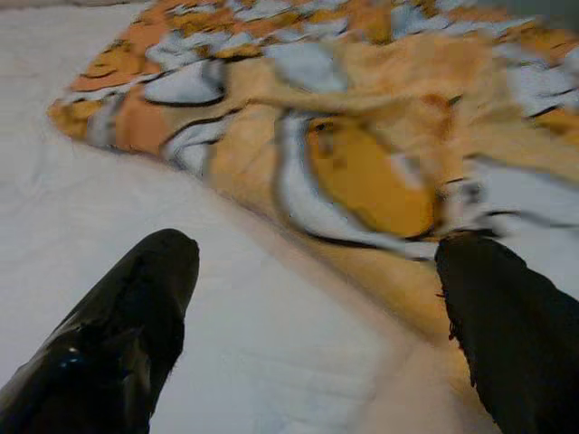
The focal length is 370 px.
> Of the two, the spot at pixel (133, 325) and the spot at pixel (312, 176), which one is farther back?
spot at pixel (312, 176)
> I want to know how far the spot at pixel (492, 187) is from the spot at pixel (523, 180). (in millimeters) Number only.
30
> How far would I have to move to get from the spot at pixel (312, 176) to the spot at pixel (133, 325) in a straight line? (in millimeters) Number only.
235
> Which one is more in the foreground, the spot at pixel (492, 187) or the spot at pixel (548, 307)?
spot at pixel (548, 307)
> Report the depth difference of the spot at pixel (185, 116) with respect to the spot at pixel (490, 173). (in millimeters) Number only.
87
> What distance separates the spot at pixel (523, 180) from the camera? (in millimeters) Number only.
283
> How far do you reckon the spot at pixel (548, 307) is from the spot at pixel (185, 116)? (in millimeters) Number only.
368
